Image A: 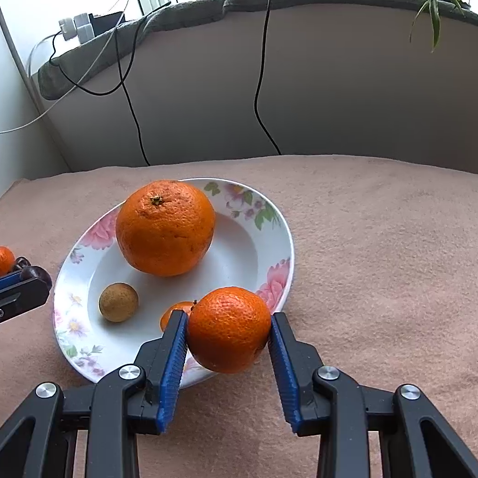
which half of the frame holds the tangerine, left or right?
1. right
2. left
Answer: 2
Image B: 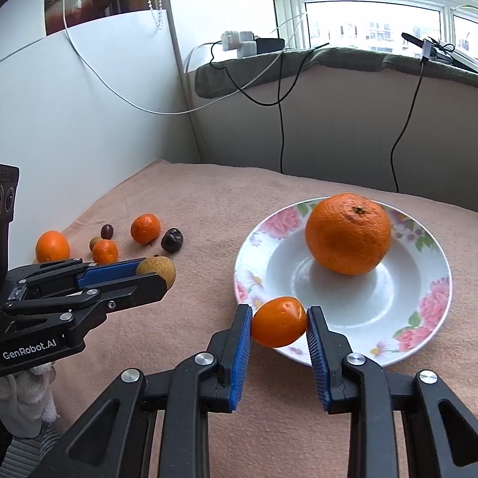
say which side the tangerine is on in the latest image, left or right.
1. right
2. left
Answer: 1
